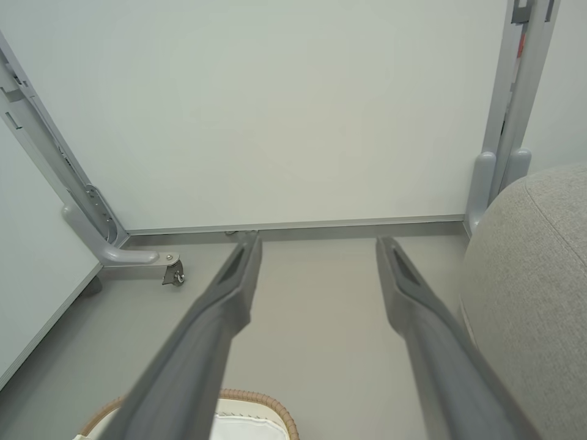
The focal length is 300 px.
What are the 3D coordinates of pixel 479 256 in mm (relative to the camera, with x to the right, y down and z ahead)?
(251, 49, 394)

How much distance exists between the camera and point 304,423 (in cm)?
48.2

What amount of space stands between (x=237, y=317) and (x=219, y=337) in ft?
0.04

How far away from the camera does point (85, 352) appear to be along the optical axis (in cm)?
68.2

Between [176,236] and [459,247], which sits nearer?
[459,247]

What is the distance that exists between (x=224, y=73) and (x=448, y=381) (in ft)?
2.10

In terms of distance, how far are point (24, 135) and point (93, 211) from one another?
0.831 ft

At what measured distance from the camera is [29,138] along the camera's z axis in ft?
2.07

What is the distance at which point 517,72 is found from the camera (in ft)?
1.68

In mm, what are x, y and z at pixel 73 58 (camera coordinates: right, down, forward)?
(-450, -331, 614)

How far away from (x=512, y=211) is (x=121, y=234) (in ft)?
3.12

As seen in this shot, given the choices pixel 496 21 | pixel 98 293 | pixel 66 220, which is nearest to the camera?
pixel 496 21

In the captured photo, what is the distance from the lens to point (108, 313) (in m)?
0.76

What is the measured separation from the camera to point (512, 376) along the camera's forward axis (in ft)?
0.97

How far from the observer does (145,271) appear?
866mm

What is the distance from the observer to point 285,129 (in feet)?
2.09

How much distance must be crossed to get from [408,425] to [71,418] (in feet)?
2.00

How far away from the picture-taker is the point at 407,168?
64.9 centimetres

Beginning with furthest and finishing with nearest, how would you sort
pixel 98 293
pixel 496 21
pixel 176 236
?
1. pixel 176 236
2. pixel 98 293
3. pixel 496 21

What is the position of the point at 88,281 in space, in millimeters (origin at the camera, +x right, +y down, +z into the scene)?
(-507, 153, 758)

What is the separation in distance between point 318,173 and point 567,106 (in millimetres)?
494

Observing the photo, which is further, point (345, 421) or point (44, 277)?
point (44, 277)

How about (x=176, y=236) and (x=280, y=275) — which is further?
(x=176, y=236)
